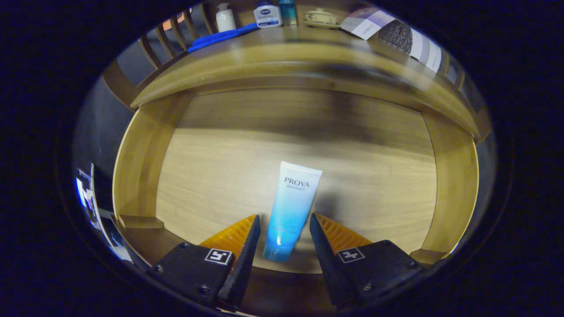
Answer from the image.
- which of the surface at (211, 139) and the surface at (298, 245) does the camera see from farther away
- The surface at (211, 139).
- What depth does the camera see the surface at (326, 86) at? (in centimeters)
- 19.9 cm.
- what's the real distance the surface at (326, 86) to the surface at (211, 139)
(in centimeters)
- 21.3 cm.
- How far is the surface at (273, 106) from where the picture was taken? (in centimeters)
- 21.1 cm.
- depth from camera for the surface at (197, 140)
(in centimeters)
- 19.9 cm.
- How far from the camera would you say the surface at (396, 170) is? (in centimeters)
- 15.9 cm.
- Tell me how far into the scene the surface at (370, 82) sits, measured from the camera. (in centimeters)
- 6.7 cm.
